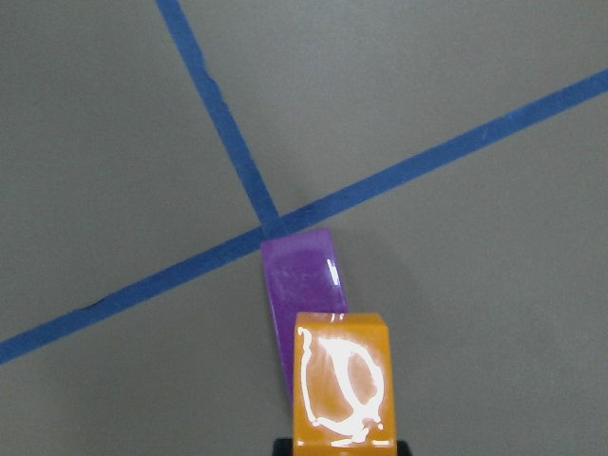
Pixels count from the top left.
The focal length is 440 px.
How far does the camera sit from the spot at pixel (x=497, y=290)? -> Roughly 20.8 cm from the viewpoint.
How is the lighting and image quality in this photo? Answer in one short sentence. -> The image is a bit soft and dim, with a bright glare near the bottom.
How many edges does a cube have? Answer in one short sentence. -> A cube has twelve edges.
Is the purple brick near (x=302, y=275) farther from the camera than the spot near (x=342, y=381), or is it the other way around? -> The purple brick is the more distant one.
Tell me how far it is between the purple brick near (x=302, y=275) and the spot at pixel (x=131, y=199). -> 9.5 cm
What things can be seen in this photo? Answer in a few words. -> two blocks, blue lines, grey surface, part of a gripper
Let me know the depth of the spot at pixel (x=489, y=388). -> Around 20.7 cm.
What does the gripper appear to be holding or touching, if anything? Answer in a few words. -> an orange block
